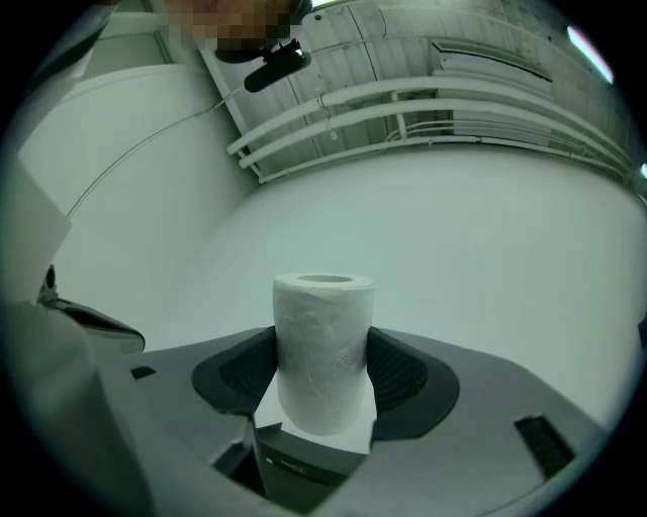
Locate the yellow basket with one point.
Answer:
I'd need a view that shows the yellow basket, and this one doesn't.
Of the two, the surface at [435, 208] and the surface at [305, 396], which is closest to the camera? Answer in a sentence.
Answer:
The surface at [305, 396] sits closer.
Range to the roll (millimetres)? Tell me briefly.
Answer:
73 mm from the camera.
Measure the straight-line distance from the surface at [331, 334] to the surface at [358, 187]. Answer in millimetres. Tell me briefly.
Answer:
Just about 791 mm.
